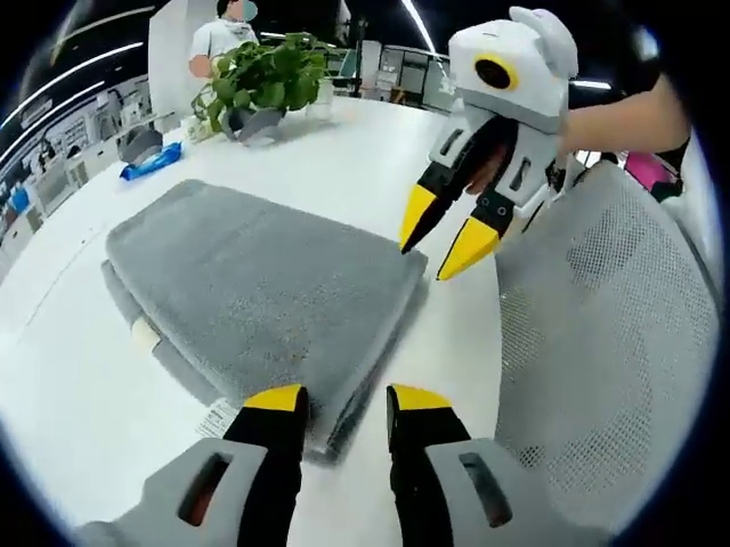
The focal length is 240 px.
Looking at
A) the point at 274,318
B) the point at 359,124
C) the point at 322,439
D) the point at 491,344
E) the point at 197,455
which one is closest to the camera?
the point at 197,455

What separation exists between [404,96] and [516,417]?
816.7 centimetres

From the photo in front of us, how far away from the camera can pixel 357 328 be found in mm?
154

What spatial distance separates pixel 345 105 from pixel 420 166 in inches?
33.82

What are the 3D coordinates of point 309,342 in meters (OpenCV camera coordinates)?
(-0.030, 0.040, 0.145)

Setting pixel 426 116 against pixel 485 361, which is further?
pixel 426 116

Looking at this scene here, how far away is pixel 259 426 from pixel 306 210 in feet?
0.804

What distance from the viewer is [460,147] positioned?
0.141 metres

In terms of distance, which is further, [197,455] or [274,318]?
[274,318]

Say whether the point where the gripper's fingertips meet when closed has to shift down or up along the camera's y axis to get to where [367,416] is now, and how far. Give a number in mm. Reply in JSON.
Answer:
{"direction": "down", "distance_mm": 35}

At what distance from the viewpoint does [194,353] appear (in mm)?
126

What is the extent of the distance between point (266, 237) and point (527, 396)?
259mm

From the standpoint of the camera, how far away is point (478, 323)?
18.9cm

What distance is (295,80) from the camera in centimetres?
42.0

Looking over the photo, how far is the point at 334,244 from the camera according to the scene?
0.685ft

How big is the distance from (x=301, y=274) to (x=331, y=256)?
0.029m

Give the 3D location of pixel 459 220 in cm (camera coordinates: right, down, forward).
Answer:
(13.6, -7.6, 30.0)

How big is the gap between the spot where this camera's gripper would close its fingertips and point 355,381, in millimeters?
11

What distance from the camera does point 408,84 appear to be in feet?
18.261

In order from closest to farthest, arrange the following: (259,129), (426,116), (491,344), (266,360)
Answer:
(266,360) → (491,344) → (259,129) → (426,116)

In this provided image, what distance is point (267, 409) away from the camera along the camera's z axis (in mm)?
79

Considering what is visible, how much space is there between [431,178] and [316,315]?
124mm

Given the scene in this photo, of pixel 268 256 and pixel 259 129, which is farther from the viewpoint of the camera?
pixel 259 129

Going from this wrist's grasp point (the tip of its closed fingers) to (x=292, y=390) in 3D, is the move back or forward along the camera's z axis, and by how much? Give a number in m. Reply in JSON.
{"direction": "back", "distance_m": 0.027}

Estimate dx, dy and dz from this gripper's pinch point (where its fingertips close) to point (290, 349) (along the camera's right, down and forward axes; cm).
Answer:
(-3.9, -0.6, 1.5)

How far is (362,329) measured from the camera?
6.07 inches

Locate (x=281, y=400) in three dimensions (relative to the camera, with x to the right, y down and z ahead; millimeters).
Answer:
(-32, 51, 88)
